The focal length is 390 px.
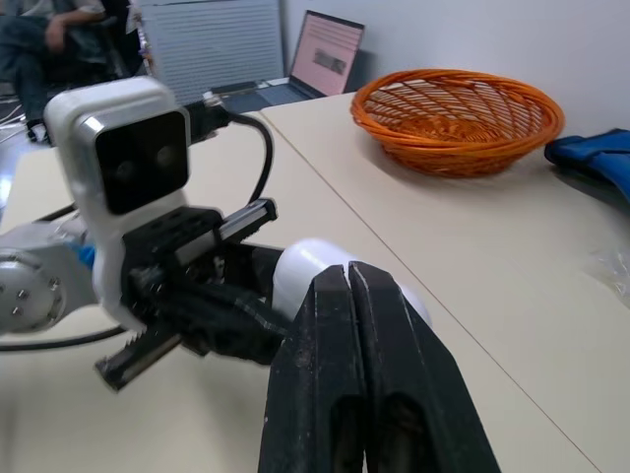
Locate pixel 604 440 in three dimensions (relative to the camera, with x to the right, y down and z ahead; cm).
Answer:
(19.5, 13.6, 25.9)

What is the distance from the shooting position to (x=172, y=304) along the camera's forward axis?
15.0 cm

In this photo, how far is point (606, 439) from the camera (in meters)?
0.26

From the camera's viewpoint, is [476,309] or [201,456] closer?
[201,456]

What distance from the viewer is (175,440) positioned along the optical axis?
0.851 ft

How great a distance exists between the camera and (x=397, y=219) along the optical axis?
1.469 feet

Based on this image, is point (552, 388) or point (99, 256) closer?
point (99, 256)

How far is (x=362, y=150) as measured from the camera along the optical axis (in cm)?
56.9

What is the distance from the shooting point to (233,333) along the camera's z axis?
0.419 feet

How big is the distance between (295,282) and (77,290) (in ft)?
0.47

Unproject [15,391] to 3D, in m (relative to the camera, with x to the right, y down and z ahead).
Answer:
(-0.228, 0.115, 0.288)

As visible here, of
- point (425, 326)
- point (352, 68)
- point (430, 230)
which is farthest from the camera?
point (352, 68)

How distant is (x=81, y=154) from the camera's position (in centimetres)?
14.1

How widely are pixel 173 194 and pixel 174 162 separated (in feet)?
0.06

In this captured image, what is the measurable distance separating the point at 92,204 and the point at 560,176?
553 millimetres

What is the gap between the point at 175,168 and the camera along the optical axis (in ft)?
0.56

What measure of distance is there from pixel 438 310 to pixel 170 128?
27.5cm

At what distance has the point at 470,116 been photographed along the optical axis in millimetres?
608

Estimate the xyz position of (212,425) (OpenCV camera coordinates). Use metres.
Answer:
(-0.073, 0.130, 0.267)

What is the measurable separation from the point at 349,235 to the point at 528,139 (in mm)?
238

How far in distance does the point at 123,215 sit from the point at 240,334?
0.259 feet

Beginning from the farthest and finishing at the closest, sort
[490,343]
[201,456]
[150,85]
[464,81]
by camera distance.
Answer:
[464,81]
[490,343]
[201,456]
[150,85]

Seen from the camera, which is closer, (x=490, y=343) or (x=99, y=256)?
(x=99, y=256)
